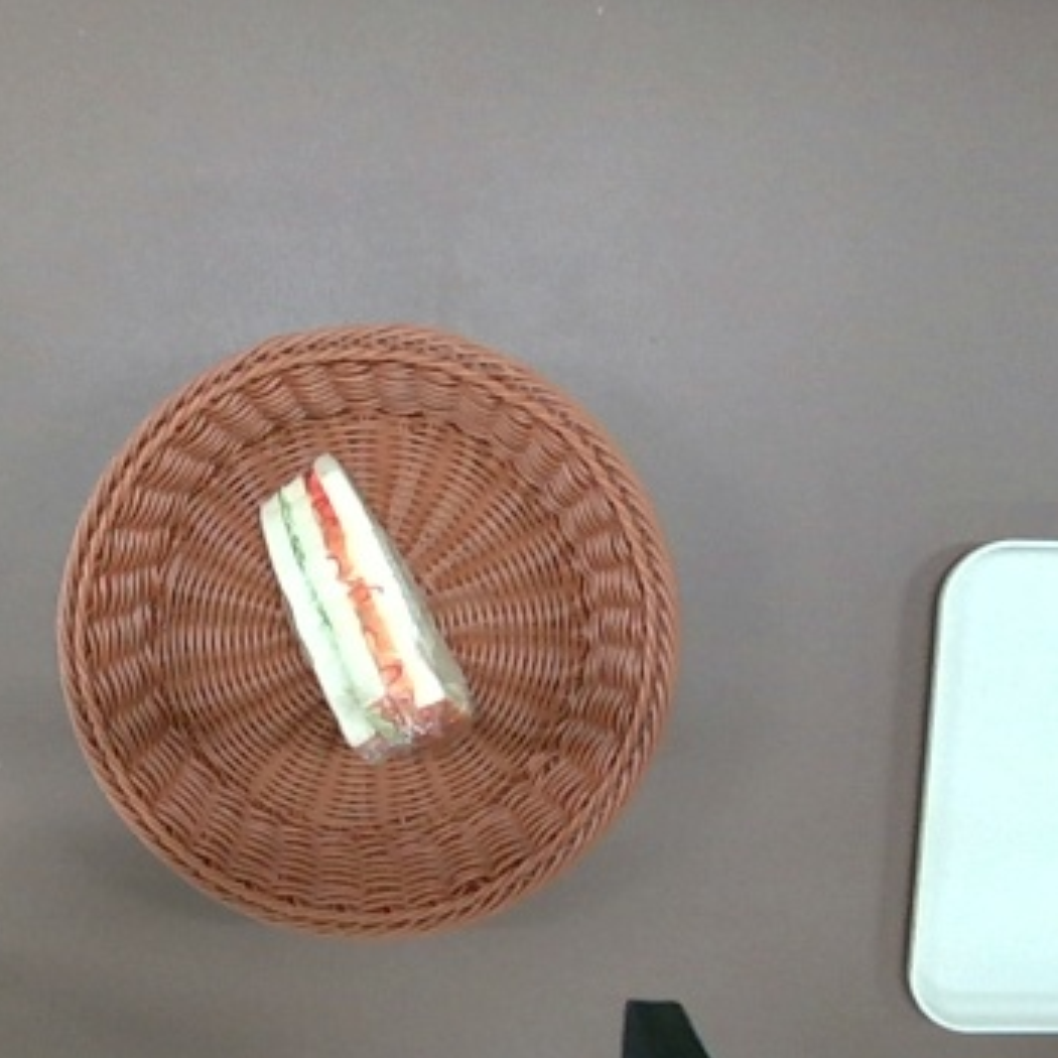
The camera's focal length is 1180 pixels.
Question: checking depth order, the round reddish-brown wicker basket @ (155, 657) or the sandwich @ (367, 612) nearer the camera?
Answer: In the depth comparison of the round reddish-brown wicker basket @ (155, 657) and the sandwich @ (367, 612), the closer one is the sandwich.

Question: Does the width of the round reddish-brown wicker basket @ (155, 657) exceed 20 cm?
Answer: Yes.

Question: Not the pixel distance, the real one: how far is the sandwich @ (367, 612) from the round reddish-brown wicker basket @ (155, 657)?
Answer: The direct distance between the sandwich @ (367, 612) and the round reddish-brown wicker basket @ (155, 657) works out to 14.4 cm.

